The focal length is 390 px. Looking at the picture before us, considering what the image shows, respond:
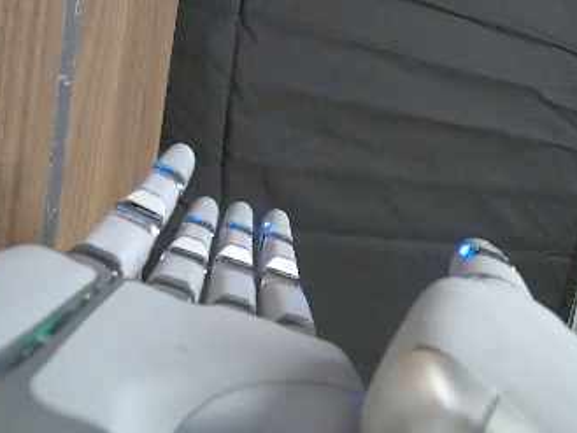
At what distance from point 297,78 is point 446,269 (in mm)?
411

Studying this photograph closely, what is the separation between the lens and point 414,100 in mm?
639

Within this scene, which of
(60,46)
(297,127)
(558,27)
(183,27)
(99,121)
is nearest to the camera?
(60,46)

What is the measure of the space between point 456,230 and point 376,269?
6.61 inches

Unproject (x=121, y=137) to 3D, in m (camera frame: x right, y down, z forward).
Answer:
(-0.143, -0.063, 0.343)

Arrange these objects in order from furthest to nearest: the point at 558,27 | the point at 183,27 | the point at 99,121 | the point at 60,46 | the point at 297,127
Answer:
the point at 558,27, the point at 297,127, the point at 183,27, the point at 99,121, the point at 60,46

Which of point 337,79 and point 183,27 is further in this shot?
point 337,79

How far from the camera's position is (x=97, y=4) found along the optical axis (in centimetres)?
25.6

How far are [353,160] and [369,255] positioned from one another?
15.2 centimetres

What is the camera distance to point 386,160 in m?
0.642

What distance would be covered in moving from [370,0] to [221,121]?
29.4cm

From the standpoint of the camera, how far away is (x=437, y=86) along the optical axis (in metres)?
0.644

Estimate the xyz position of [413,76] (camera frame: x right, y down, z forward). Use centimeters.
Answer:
(20.8, -21.5, 63.2)

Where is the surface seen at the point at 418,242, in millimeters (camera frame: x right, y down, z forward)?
(232, 43, 677)

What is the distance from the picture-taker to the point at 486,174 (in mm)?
689

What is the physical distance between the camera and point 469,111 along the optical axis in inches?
26.10

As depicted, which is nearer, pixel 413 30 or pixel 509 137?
pixel 413 30

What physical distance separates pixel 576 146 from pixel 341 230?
1.619 feet

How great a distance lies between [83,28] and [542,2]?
751 mm

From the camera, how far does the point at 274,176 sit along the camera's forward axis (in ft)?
1.968

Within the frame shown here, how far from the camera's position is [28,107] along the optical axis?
7.86 inches

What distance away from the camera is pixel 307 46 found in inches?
23.02

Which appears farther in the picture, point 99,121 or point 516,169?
point 516,169
